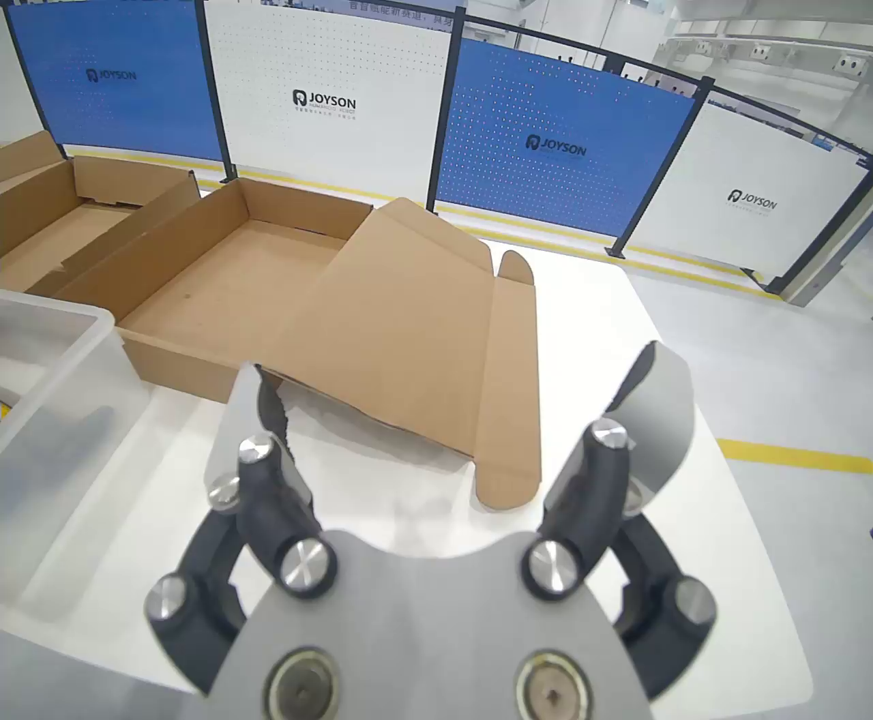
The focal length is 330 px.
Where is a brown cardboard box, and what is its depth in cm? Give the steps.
Location: (386, 308)
Endpoints: (139, 238), (537, 386)
Apparent span = √((537 - 139)² + (386 - 238)²) = 425 px
True span ≈ 48.3 cm
Distance = focal length × true span / apparent span = 330 × 48.3 / 425 = 37.5 cm
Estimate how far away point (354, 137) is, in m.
2.124
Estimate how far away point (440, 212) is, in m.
2.425
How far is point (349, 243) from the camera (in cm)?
39.3
